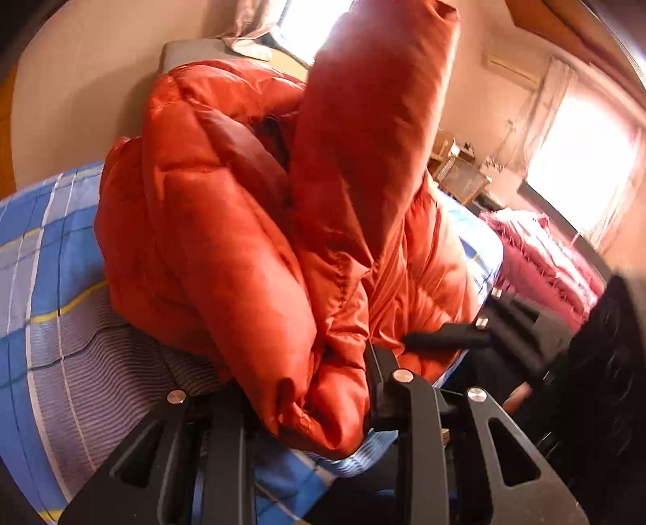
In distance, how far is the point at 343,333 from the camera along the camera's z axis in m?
0.08

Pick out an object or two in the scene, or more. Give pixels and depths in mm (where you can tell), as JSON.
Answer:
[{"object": "cluttered shelf", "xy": [460, 170], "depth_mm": 1776}, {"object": "orange puffer jacket", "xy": [250, 225], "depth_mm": 71}, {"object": "pink blanket", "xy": [537, 258], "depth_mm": 760}, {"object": "grey headboard", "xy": [189, 53]}]

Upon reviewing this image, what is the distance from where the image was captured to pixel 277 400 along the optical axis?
6.8 cm

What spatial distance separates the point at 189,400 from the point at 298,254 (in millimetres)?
64

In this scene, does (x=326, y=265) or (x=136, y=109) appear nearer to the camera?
(x=326, y=265)

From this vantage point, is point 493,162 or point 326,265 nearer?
point 326,265

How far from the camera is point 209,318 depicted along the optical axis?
0.233 feet

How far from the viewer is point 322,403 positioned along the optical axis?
0.07 m

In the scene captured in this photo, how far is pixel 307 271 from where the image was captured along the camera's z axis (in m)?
0.08

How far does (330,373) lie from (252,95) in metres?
0.11

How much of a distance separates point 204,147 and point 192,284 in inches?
1.76

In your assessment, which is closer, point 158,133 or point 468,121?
point 158,133

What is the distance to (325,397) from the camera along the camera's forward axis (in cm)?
7.1

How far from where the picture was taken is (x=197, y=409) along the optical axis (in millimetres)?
69

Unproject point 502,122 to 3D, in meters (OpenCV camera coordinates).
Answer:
(2.204, -1.794, 2.059)

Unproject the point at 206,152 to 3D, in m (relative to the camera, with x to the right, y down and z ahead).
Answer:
(-0.038, -0.038, 0.068)

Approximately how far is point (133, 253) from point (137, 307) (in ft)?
0.09

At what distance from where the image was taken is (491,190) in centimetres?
243.8
